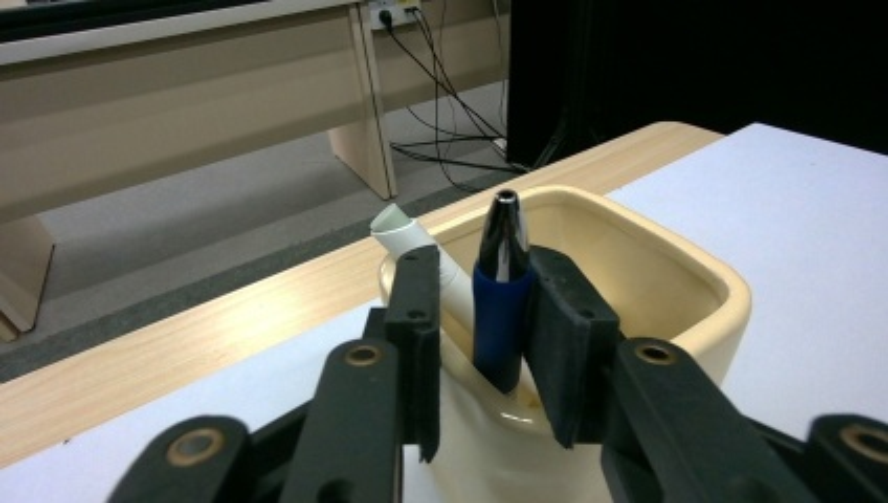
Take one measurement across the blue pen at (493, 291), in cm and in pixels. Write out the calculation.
Physical size ≈ 1.1 cm
Edges: (474, 291), (530, 291)
Apparent size = 530 - 474 = 56 px
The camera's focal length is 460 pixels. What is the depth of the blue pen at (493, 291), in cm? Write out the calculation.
Depth = focal length × physical size / apparent size = 460 × 1.1 / 56 = 9.0 cm
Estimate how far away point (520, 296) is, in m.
0.09
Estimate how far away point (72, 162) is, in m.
1.23
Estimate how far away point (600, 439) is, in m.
0.08
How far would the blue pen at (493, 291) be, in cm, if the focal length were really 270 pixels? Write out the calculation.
Depth = focal length × physical size / apparent size = 270 × 1.1 / 56 = 5.3 cm
